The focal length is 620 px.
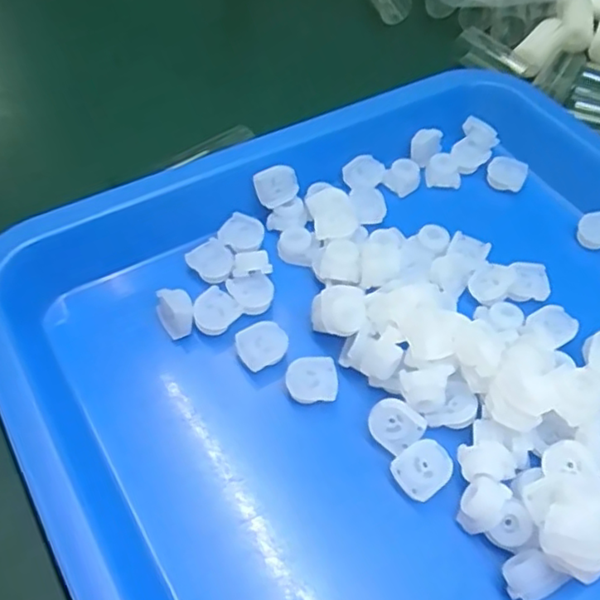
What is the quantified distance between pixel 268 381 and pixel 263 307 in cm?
3.3

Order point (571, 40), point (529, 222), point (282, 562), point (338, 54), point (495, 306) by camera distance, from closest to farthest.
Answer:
1. point (282, 562)
2. point (495, 306)
3. point (529, 222)
4. point (571, 40)
5. point (338, 54)

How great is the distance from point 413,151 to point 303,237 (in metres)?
0.08

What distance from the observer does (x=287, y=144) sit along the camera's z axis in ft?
0.94

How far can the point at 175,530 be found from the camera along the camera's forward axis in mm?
203

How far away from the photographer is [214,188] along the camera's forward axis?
0.888 feet

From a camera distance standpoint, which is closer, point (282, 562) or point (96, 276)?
point (282, 562)

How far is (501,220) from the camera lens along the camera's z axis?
30.4 centimetres

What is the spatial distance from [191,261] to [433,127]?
144mm

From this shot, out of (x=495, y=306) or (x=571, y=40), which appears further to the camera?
(x=571, y=40)

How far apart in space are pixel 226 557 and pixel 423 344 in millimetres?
98

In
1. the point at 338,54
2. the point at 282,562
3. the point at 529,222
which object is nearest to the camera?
the point at 282,562

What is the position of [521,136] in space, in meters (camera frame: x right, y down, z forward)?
(0.114, -0.084, 0.319)

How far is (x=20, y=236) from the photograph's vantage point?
240mm

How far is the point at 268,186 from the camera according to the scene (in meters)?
0.28

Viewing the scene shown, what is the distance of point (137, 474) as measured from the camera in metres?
0.22

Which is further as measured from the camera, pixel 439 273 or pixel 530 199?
pixel 530 199

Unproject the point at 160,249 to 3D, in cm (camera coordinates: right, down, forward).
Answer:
(-6.1, -2.2, 27.0)

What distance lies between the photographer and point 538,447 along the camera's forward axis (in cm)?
20.9

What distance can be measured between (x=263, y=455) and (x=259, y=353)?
3.8cm

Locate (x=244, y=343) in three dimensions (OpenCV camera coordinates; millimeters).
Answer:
(-21, 17, 237)

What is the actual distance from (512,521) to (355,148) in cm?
18.2

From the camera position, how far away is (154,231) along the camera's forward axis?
265mm
